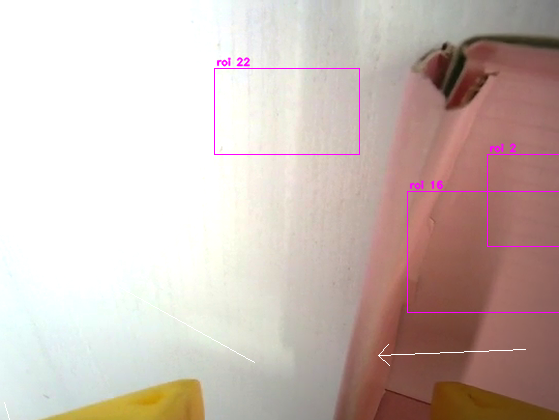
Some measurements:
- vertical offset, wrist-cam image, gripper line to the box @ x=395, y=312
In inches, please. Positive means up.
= 0.3
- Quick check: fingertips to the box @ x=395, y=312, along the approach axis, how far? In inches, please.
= 0.9
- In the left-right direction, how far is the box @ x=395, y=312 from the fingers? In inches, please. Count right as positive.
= 0.8
